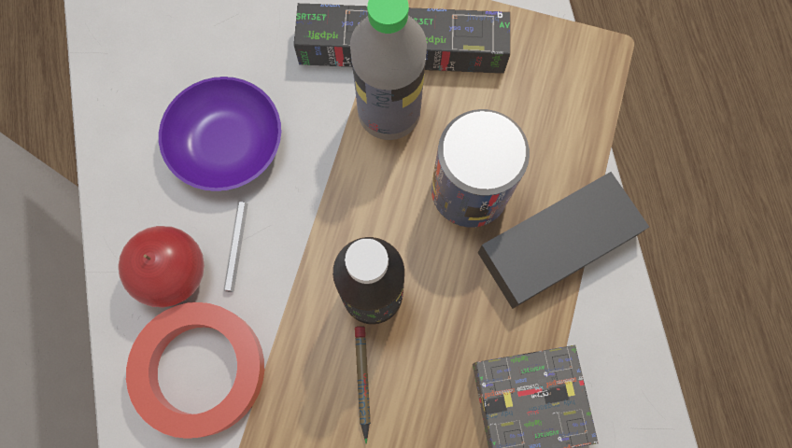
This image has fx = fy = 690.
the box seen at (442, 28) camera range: 26 in.
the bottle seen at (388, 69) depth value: 21 in.
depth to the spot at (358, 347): 24 in.
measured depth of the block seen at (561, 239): 24 in.
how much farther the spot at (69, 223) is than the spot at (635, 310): 24 in.
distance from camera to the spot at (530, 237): 24 in.
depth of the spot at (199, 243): 26 in.
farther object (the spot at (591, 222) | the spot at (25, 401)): The spot at (25, 401).
